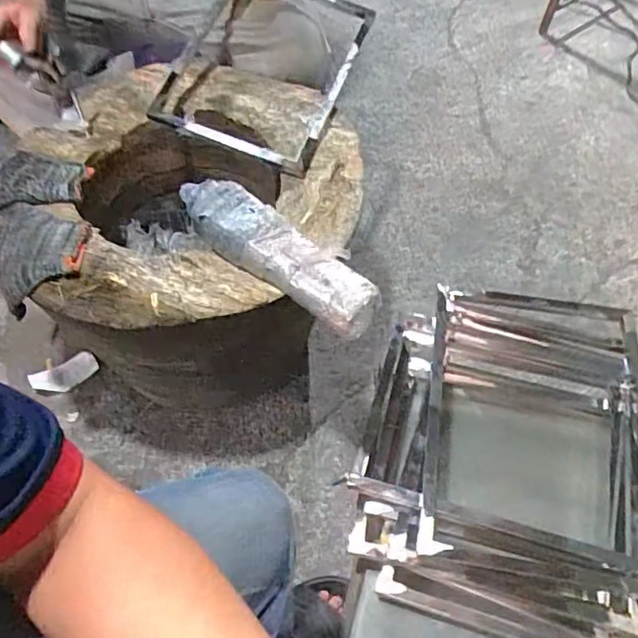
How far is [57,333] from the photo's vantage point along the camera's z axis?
117.9cm

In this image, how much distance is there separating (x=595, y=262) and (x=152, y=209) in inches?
35.91

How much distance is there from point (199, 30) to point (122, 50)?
5.98 inches

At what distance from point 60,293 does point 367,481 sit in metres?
0.436

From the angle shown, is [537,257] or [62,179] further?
[537,257]

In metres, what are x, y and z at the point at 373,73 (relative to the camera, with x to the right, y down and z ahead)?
(0.156, -0.707, 1.686)

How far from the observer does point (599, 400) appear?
0.761m

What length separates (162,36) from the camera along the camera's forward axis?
116.8cm

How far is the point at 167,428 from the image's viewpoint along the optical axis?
1.050m

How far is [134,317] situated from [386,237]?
0.754 m

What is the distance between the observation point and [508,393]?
2.617 feet

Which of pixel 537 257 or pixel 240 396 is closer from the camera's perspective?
pixel 240 396

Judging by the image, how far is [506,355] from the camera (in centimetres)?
79.1

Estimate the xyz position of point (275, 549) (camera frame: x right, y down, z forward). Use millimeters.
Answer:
(-32, 169, 429)

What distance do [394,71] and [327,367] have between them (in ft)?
3.233

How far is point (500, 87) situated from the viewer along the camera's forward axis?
159.0cm

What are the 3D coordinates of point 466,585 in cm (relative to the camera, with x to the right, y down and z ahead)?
(15.7, 28.4, 62.3)

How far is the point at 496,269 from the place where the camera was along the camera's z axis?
1.256 meters

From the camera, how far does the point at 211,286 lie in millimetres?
740

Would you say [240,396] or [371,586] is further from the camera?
[240,396]

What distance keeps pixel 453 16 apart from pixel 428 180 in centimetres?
73.5

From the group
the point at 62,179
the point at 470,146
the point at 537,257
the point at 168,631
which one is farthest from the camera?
the point at 470,146

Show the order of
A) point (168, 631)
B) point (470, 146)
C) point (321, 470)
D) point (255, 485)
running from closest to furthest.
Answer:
point (168, 631) → point (255, 485) → point (321, 470) → point (470, 146)
